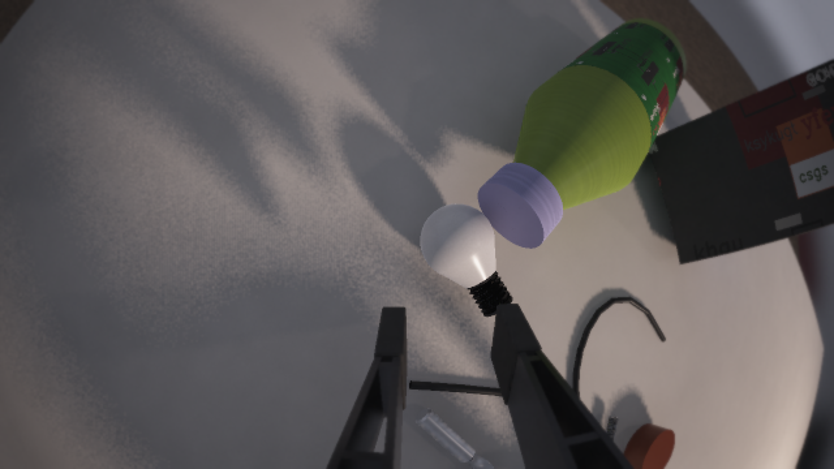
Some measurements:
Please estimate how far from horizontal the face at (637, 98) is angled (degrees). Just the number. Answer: 3
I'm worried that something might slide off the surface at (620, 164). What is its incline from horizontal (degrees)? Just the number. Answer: 45
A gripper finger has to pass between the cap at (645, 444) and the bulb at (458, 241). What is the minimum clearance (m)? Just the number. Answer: 0.140
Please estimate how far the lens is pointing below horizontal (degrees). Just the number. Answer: 73
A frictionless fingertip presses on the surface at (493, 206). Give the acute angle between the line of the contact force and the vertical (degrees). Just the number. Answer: 90
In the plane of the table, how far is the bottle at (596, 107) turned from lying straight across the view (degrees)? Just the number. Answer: 43
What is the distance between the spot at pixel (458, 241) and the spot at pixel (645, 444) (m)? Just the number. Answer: 0.174
